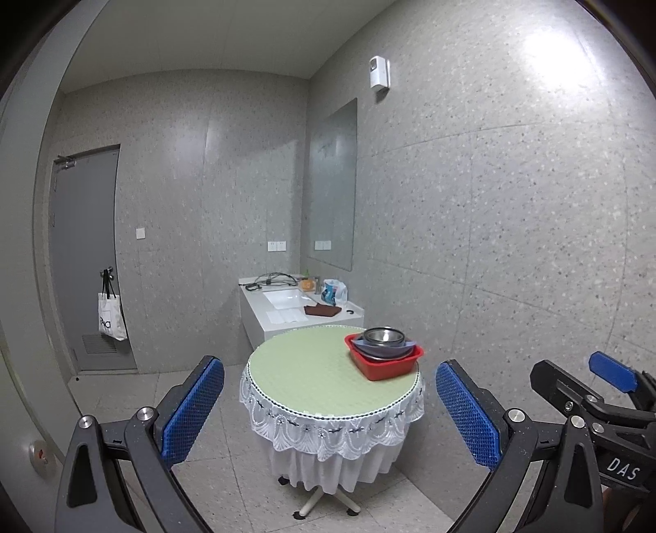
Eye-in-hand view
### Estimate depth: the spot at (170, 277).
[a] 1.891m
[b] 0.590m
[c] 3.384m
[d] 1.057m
a

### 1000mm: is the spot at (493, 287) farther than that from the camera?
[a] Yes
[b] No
b

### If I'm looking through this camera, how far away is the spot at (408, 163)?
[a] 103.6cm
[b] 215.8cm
a

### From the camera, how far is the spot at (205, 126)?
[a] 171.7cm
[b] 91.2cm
a

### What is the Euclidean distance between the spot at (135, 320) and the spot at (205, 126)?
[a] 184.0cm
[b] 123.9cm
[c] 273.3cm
a

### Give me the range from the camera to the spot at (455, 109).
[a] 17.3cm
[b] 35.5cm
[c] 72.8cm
c

